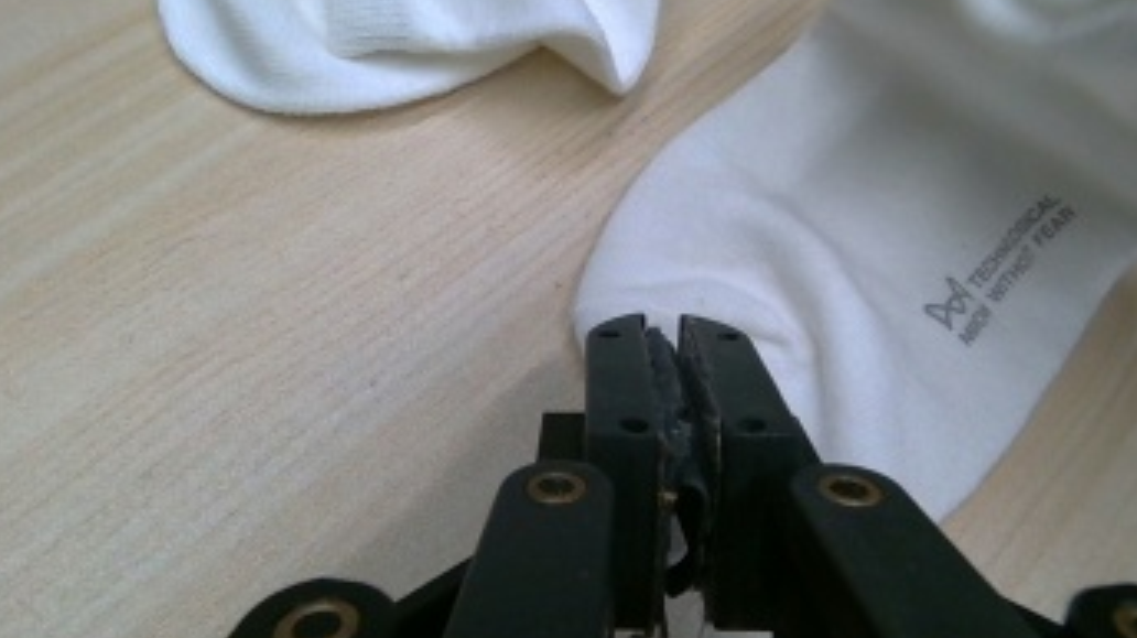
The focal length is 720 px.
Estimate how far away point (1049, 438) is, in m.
0.126
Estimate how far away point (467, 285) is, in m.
0.120
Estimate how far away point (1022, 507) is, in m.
0.119
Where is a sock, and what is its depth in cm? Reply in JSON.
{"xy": [312, 28], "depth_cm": 12.9}
